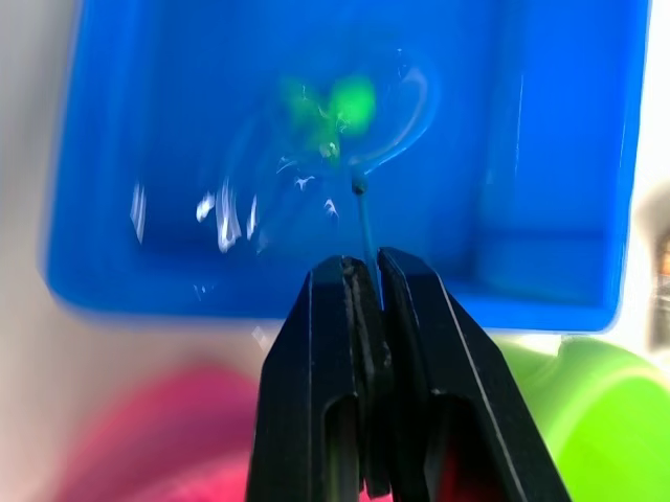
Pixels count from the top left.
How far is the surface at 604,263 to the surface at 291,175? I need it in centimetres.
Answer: 13.8
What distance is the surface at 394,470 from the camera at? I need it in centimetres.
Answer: 6.0
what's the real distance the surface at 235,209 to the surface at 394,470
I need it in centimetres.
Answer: 12.6
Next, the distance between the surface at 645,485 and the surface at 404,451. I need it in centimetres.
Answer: 18.8
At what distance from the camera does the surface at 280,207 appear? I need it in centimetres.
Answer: 17.4
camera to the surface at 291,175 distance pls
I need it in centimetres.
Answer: 17.5
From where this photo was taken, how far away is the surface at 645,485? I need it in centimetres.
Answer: 17.8
